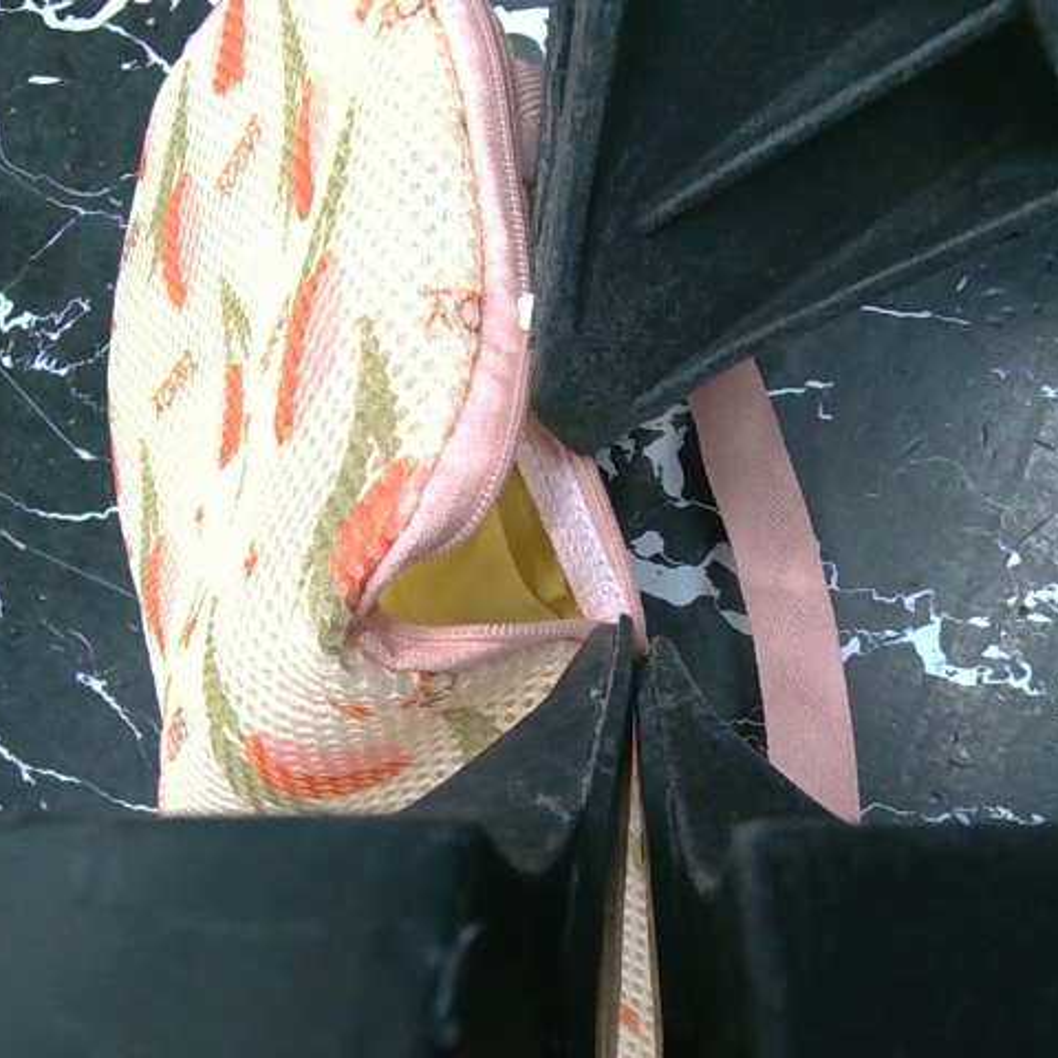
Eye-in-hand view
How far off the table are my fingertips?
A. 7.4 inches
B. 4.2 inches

B

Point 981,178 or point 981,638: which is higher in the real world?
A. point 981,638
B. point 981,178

B

